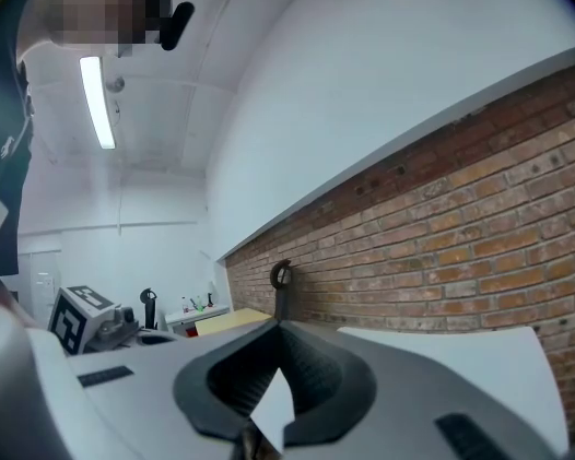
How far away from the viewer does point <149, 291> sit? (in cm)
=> Estimated at 142.9 cm.
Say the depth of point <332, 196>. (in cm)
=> The camera is 79.5 cm from point <332, 196>.
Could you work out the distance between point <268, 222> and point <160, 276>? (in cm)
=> I'd say 174.8 cm.
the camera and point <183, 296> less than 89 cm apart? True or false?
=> False.
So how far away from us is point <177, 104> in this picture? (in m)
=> Somewhere near 1.407 m.
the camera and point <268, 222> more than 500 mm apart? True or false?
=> True.
